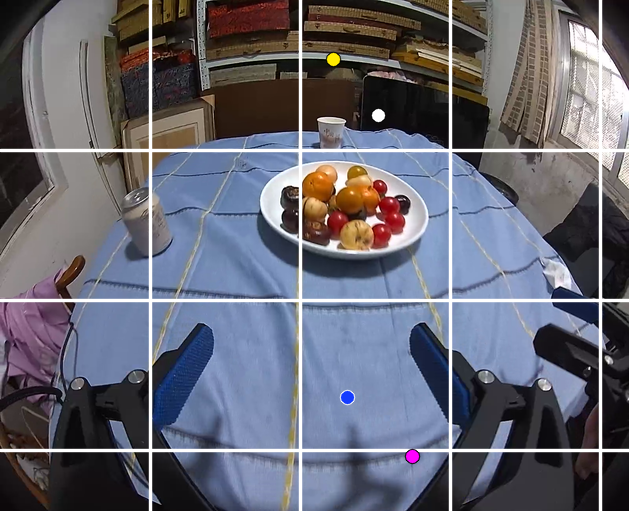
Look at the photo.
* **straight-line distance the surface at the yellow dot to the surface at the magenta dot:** 160 centimeters.
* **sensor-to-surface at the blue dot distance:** 19 centimeters.
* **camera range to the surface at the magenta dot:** 14 centimeters.
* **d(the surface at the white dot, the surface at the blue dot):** 145 centimeters.
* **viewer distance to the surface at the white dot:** 120 centimeters.
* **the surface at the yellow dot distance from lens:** 104 centimeters.
